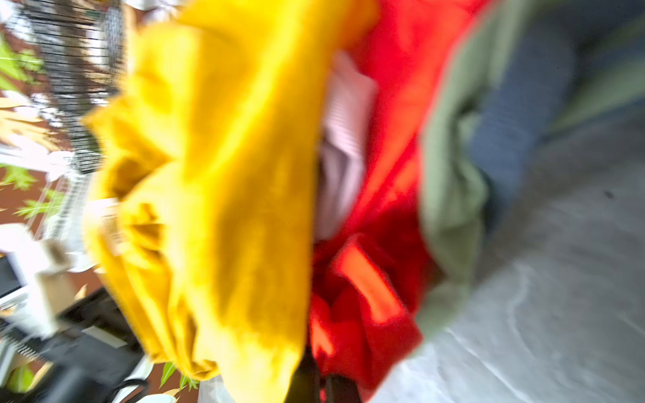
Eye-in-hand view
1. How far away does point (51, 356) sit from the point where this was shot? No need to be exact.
The camera is 17 cm from point (51, 356).
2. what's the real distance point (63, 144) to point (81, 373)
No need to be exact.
77 cm or so.
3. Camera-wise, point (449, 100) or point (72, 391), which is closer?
Point (449, 100) is closer to the camera.
